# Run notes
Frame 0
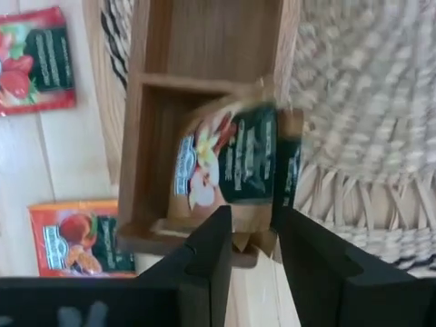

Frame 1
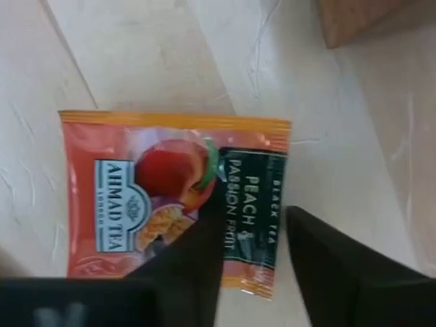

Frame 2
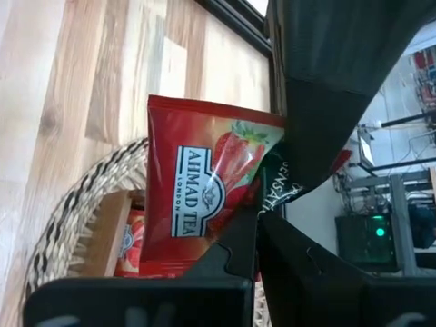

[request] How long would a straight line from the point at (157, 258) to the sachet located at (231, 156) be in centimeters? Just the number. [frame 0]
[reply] 11.8
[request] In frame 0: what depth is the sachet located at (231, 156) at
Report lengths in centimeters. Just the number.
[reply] 13.2
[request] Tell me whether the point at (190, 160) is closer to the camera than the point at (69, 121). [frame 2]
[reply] Yes
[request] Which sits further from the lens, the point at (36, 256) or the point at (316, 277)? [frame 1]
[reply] point at (36, 256)
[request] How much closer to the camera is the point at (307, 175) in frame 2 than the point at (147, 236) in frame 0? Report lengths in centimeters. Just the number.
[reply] 4.0
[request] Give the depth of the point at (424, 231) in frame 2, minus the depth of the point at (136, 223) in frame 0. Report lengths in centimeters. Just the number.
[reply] 222.8
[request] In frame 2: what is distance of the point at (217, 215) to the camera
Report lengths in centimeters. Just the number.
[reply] 10.1
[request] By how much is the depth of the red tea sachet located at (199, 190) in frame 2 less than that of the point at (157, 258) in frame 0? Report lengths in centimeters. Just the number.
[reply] 11.3
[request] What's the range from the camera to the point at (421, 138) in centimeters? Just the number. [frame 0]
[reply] 18.1
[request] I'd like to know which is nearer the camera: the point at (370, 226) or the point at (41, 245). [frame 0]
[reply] point at (370, 226)
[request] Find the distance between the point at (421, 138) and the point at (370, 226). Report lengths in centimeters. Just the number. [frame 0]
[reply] 6.5
